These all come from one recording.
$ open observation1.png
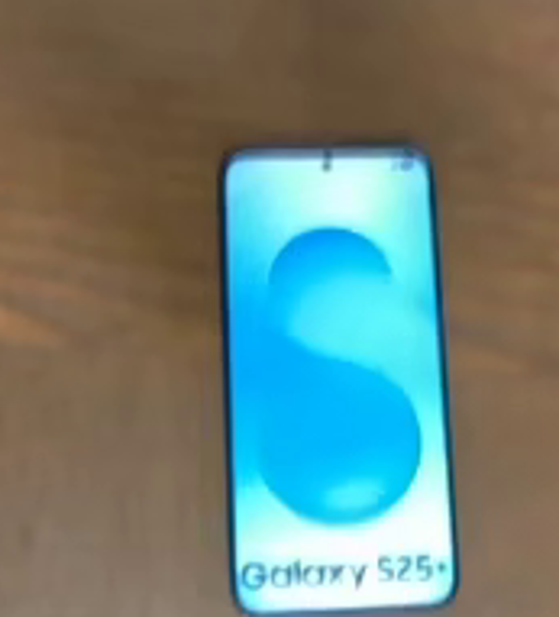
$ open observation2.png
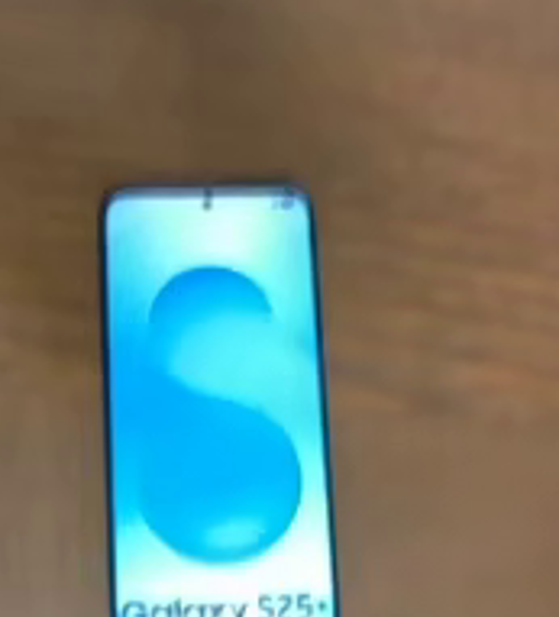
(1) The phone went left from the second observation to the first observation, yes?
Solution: no
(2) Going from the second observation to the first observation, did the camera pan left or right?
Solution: left
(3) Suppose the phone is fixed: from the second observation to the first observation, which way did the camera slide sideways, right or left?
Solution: left
